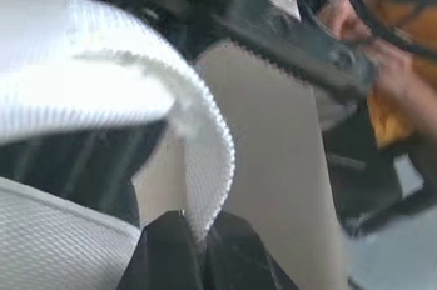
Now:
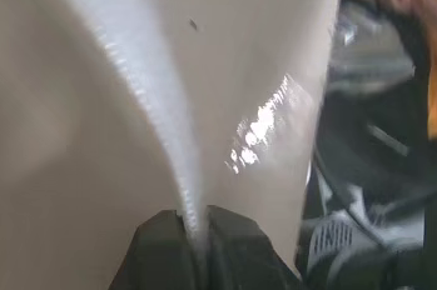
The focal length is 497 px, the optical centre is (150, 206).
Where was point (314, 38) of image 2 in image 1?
[330, 268]
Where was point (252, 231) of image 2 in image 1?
on the gripper
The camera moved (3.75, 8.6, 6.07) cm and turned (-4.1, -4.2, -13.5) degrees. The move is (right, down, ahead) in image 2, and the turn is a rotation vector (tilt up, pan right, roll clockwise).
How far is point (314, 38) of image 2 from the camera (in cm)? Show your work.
Same point in image 1: (330, 268)
Lens distortion: small
Corrected for the turn = (330, 268) rotated by (4.1, 4.2, 13.5) degrees = (354, 279)
Parallax in y = 279 - 38 = 241 px
Pixels from centre = 279 - 206 = 73 px
Depth = (focal length * move down - pixels from centre * move ahead) / parallax = (497 * 8.6 - 73 * 6.07) / 241 = (4274.2 - 443.11) / 241 = 3831.09 / 241 = 15.9 cm
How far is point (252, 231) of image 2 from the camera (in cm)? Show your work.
Same point in image 1: it moves with the camera, so can't triangulate
Depth by eye ≈ 8.1 cm
